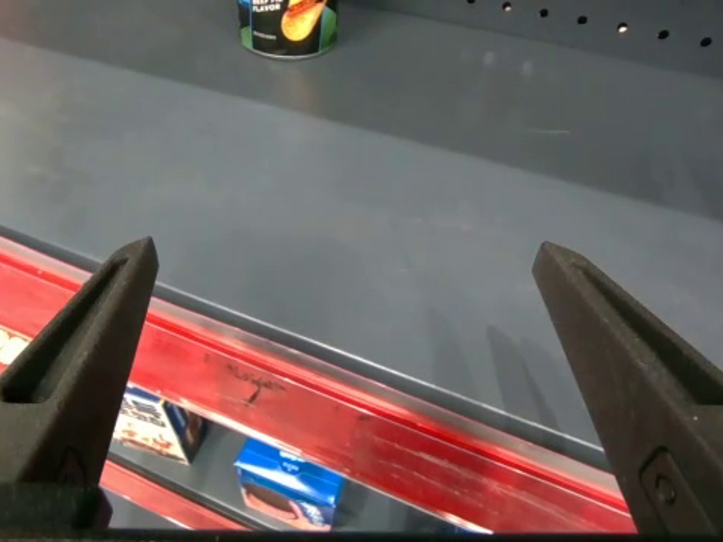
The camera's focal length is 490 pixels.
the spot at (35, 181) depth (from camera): 21.9 centimetres
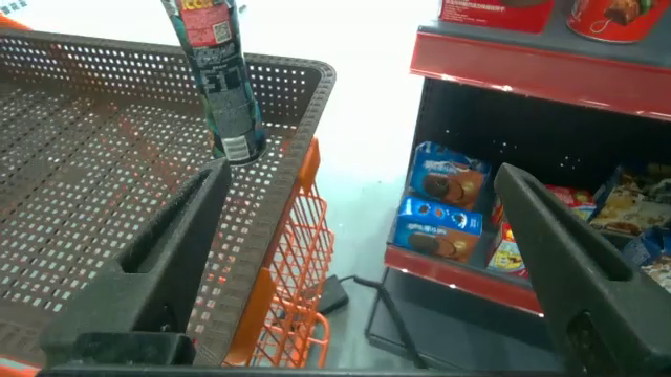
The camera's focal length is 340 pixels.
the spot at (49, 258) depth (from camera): 32.8 centimetres
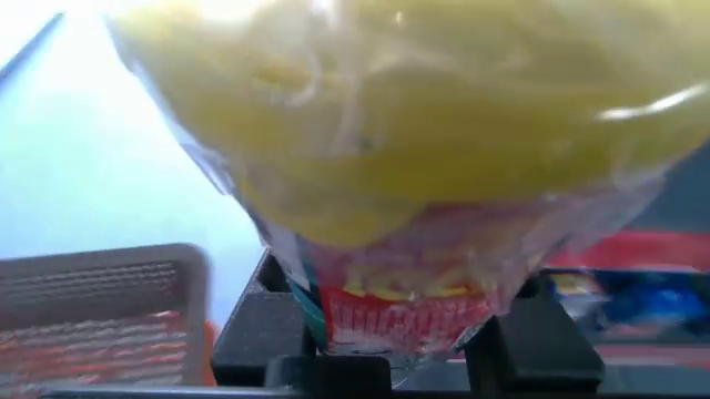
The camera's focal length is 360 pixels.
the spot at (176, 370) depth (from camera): 35.8 centimetres
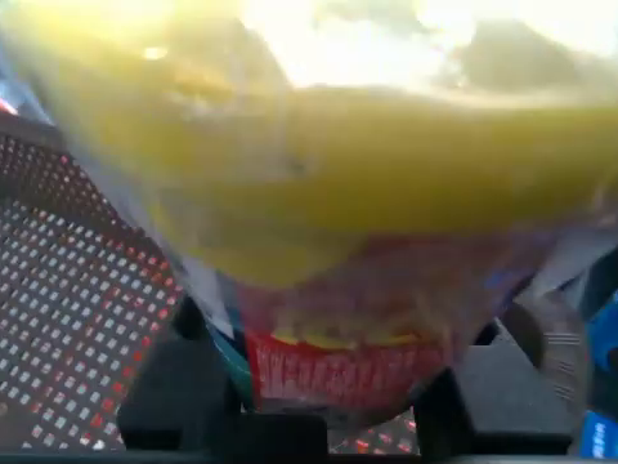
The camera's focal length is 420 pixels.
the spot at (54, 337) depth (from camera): 30.1 centimetres
